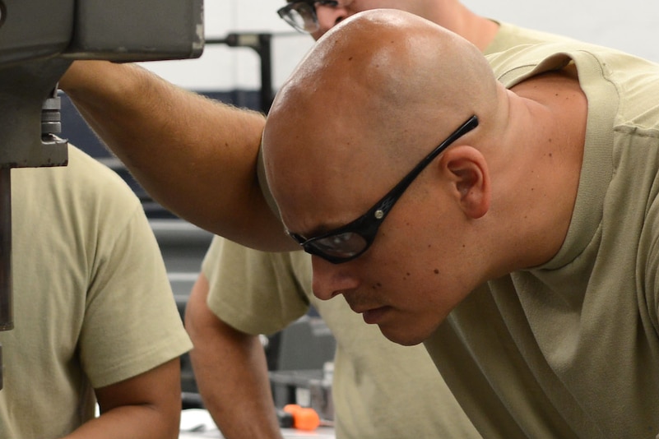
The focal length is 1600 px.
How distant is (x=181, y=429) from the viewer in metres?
2.75

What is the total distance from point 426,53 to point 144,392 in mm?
802

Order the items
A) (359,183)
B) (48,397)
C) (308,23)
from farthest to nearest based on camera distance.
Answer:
(308,23) > (48,397) > (359,183)

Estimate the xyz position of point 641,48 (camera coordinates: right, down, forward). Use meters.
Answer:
(1.05, -0.57, 5.52)

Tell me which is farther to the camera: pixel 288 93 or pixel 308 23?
pixel 308 23

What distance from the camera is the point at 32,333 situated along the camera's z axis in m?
1.86

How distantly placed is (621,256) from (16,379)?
84cm

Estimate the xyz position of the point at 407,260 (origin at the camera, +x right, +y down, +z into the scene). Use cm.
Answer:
(6, 3, 125)

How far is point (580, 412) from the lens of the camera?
1373 millimetres

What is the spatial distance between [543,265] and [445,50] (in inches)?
8.2

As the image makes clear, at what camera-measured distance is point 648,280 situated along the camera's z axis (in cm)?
126

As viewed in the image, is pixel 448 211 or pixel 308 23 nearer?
pixel 448 211

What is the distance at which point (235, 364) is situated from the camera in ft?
7.91

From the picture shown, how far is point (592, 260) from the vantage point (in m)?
1.31

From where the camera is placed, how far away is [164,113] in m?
1.40

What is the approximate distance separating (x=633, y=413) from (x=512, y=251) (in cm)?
17

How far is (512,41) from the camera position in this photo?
2.14m

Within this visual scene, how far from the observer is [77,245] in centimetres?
188

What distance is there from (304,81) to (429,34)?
10 centimetres

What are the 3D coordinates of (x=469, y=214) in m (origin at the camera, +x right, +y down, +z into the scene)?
(0.11, 0.00, 1.26)

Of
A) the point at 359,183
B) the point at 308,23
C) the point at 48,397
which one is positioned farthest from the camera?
the point at 308,23

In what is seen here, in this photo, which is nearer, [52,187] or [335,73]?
[335,73]

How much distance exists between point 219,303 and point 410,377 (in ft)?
1.27
